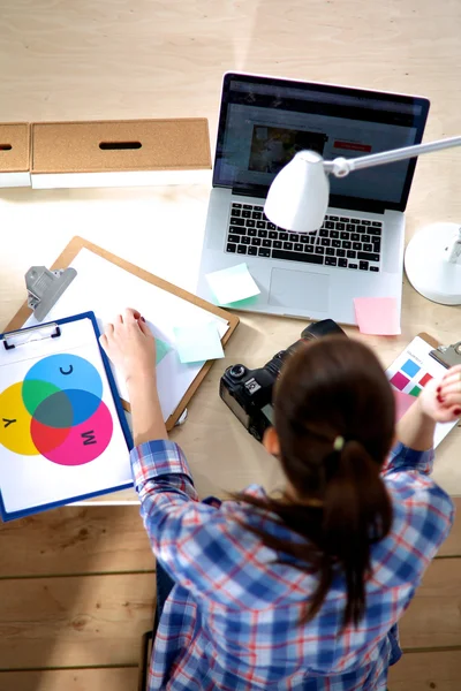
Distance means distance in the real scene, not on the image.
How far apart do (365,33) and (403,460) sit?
94 centimetres

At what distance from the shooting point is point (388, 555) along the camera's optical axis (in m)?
0.80

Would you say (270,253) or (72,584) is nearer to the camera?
(270,253)

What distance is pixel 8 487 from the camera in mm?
1012

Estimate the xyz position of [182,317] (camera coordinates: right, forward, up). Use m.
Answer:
(-0.08, 1.16, 0.05)

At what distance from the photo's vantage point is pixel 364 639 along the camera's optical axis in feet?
2.67

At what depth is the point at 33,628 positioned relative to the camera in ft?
4.68

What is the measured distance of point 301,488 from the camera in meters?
0.76

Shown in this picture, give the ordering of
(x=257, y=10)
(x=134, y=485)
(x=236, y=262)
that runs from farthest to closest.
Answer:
(x=257, y=10), (x=236, y=262), (x=134, y=485)

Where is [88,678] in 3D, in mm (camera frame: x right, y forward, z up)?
(-288, 1396, -675)

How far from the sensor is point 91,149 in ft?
4.13

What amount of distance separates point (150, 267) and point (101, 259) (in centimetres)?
8

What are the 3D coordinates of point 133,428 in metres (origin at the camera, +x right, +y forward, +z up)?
(-0.15, 1.04, -0.13)

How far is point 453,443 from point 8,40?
1.16m

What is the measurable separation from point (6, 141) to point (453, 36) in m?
0.95

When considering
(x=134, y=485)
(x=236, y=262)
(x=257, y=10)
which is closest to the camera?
(x=134, y=485)

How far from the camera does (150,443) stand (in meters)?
0.99

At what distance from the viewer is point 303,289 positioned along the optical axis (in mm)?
1196

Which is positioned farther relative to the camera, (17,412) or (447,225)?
(447,225)

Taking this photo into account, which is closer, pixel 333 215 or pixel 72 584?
pixel 333 215

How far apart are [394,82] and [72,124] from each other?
662 millimetres

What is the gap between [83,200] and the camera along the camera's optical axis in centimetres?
126

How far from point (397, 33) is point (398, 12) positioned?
6cm
